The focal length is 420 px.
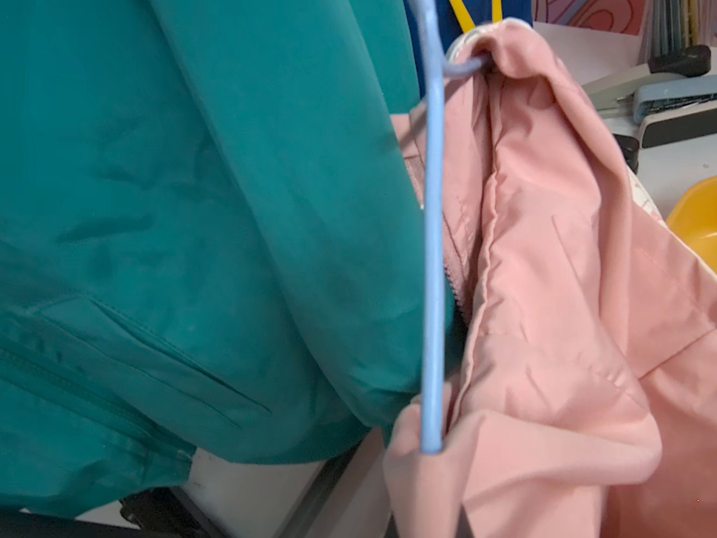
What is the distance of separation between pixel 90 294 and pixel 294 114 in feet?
0.326

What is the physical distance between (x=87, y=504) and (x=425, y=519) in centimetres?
30.5

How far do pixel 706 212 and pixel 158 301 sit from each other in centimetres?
44.7

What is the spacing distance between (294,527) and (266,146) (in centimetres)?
33.2

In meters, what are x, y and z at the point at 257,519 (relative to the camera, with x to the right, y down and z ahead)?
(-0.090, 0.219, 0.403)

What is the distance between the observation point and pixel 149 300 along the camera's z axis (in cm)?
17.1

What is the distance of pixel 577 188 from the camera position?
14.8 centimetres

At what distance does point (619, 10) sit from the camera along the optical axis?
2.091 feet

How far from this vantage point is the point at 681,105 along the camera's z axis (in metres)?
0.446

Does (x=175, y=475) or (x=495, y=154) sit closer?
(x=495, y=154)

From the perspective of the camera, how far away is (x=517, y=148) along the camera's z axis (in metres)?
0.152

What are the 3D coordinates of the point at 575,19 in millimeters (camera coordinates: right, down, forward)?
(382, -410, 705)

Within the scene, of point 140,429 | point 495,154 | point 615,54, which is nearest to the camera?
point 495,154

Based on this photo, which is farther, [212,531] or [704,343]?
[212,531]

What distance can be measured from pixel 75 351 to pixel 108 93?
0.341 feet

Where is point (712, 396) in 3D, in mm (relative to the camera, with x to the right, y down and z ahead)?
(157, 53, 164)

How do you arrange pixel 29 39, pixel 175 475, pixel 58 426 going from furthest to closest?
pixel 175 475 > pixel 58 426 > pixel 29 39

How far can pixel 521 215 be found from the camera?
0.475 feet

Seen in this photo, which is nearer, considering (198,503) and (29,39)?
(29,39)

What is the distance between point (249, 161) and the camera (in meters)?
0.124

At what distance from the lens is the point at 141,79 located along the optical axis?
13.2 centimetres

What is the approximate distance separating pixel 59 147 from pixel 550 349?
0.157 m

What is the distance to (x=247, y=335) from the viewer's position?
194mm
